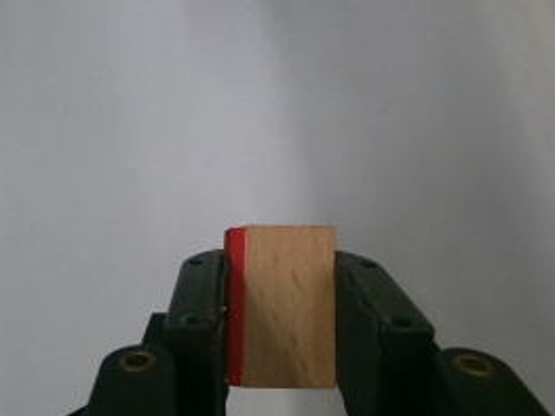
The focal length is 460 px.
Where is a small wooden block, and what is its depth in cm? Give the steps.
Location: (292, 307)
Opposite edges: (279, 227), (279, 387)
Span in pixels = 387 − 227 = 160 px
Actual span ≈ 2.8 cm
Depth = focal length × actual span / span in pixels = 460 × 2.8 / 160 = 8.1 cm
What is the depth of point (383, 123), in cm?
17.0
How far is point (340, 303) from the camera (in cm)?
8.1
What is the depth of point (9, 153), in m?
0.178
